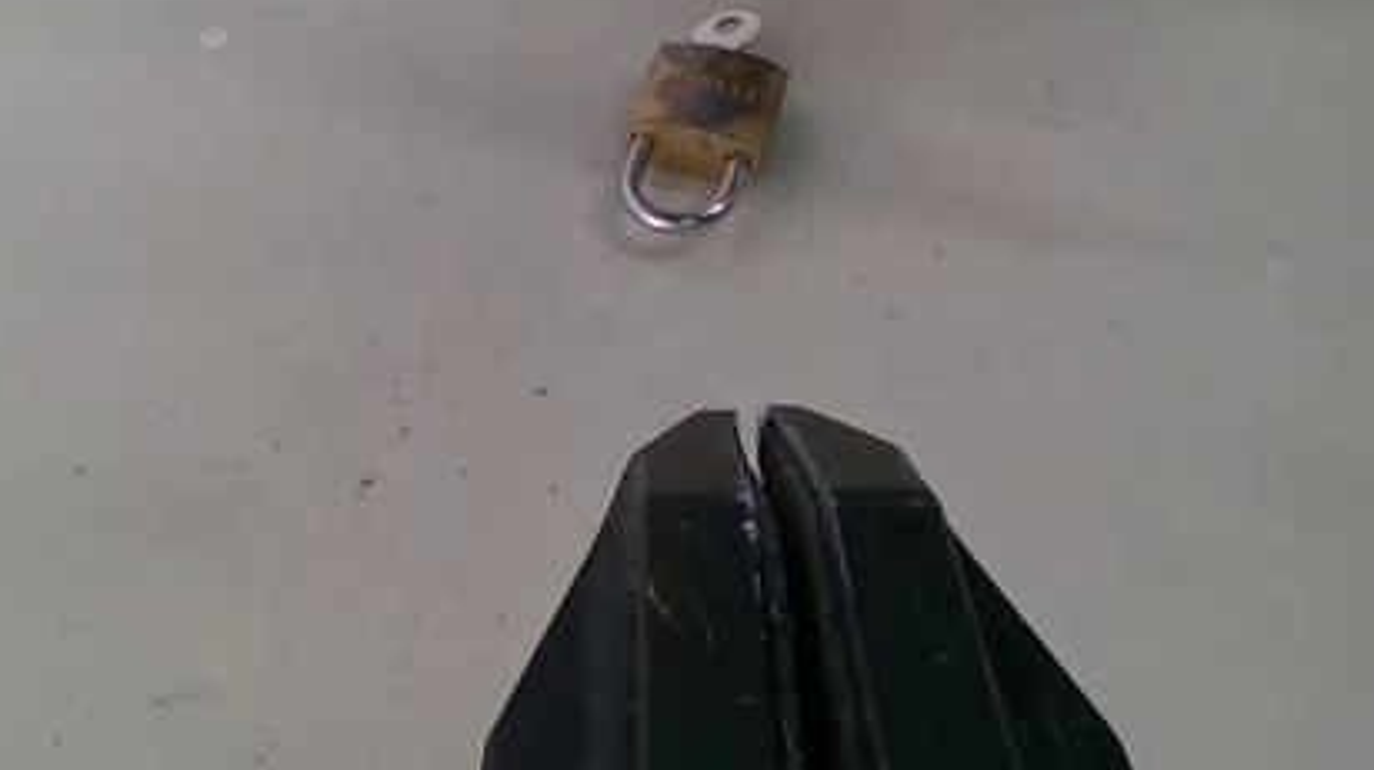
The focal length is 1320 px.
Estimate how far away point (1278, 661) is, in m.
0.16
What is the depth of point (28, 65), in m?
0.23
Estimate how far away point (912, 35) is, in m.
0.24
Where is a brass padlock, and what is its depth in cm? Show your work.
Pixel: (705, 111)
Opposite edges: (639, 101), (763, 140)
Apparent span = √((763 − 639)² + (140 − 101)²) = 130 px
True span ≈ 2.1 cm
Distance = focal length × true span / apparent span = 1320 × 2.1 / 130 = 21.3 cm
